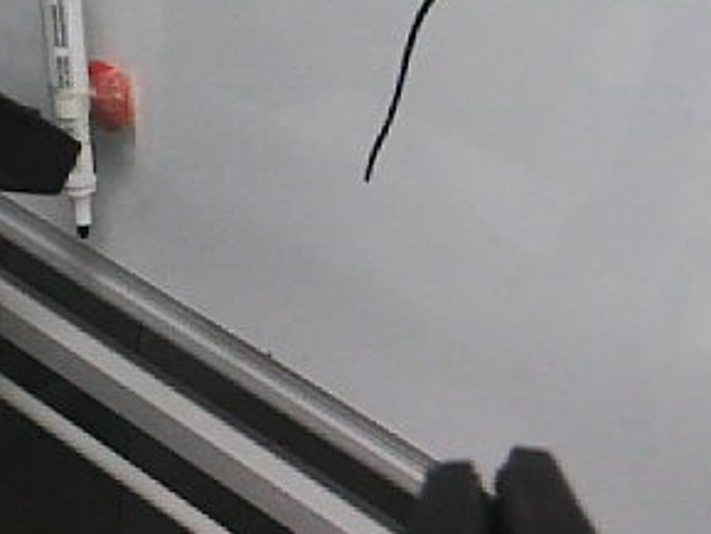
Question: The spot at (99, 313) and the spot at (493, 424): which one is nearer to the camera?
Answer: The spot at (493, 424)

Question: How far do you reckon the spot at (493, 424) is from the spot at (99, 313)? Use inches. Write numbers in words.
Answer: Eight inches

Question: What depth does the camera see the spot at (653, 175) at? Use inches. Write numbers in words.
Answer: Fourteen inches

Question: Which lies at the greater depth: the spot at (645, 232) or the spot at (468, 456)?
Answer: The spot at (468, 456)

Question: what depth is the spot at (682, 500) at
Use inches. Write numbers in words.
Answer: Sixteen inches

Question: depth of the spot at (407, 185)
Use inches. Write numbers in words.
Answer: Seventeen inches

Question: Distance, the spot at (682, 500) to the spot at (653, 175)? Use inches. Write numbers in words.
Answer: Four inches

Question: distance the spot at (407, 185) and the spot at (468, 456)
Use inches. Write numbers in words.
Answer: Four inches

